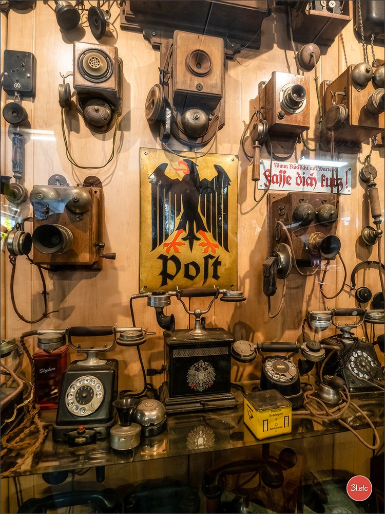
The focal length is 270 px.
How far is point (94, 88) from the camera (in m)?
0.629
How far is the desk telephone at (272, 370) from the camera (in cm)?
68.8
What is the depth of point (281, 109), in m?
0.678
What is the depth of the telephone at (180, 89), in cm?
71.8
